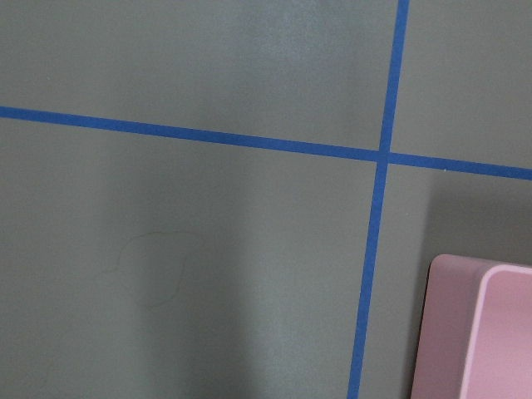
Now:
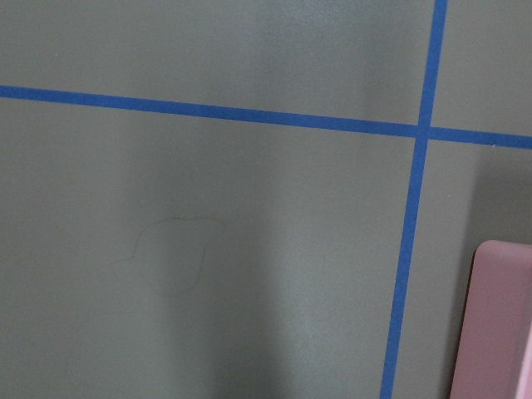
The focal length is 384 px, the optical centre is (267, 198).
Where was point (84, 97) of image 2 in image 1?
[73, 119]
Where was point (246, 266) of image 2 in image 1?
[223, 278]
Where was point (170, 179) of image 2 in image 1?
[153, 197]
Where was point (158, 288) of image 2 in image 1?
[139, 300]
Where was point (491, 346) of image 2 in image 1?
[443, 348]
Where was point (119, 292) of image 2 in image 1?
[100, 303]
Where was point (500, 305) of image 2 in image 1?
[450, 311]
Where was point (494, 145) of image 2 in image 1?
[445, 170]
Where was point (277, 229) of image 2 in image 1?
[252, 243]
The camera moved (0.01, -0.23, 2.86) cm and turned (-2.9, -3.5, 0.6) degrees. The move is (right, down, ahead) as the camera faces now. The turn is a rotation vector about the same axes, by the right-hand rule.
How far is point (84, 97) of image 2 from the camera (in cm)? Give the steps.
Match in image 1: (73, 119)
Lens distortion: small
Corrected for the turn = (73, 119) rotated by (2.9, 3.5, -0.6) degrees = (99, 103)
Shift in x = 99 - 84 = 15 px
Pixels from centre = 99 - 267 = -168 px
Depth = (focal length * move right - pixels from centre * move ahead) / shift = (384 * 0.01 - (-168) * 2.86) / 15 = (3.84 - (-480.48)) / 15 = 484.32 / 15 = 32.3 cm
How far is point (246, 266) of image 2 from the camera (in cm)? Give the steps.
Match in image 1: (223, 278)
Lens distortion: small
Corrected for the turn = (223, 278) rotated by (2.9, 3.5, -0.6) degrees = (248, 258)
Shift in y = 258 - 266 = -8 px, too small to triangulate
Depth by eye ~ 33.0 cm
